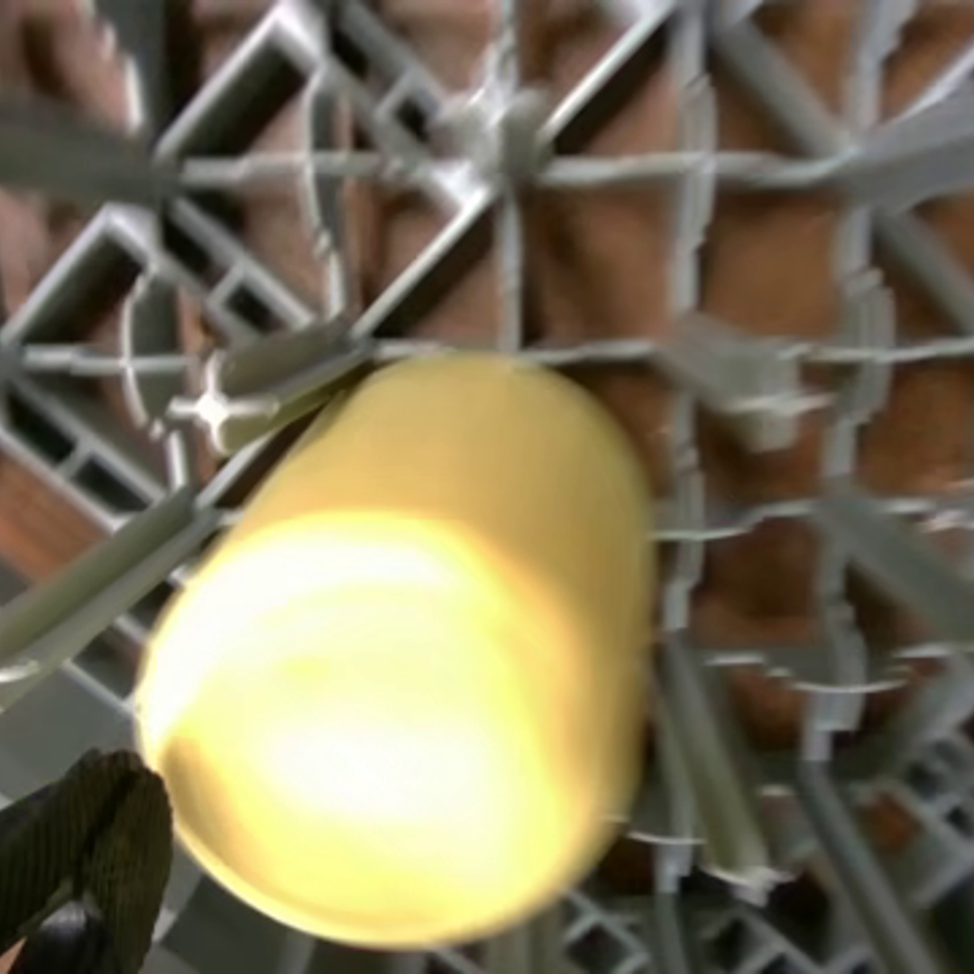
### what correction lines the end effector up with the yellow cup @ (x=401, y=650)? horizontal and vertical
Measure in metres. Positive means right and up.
-0.020, 0.014

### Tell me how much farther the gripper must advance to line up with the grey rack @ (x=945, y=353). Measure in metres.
0.122

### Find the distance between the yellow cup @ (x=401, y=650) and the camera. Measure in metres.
0.096

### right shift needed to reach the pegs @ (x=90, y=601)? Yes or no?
no

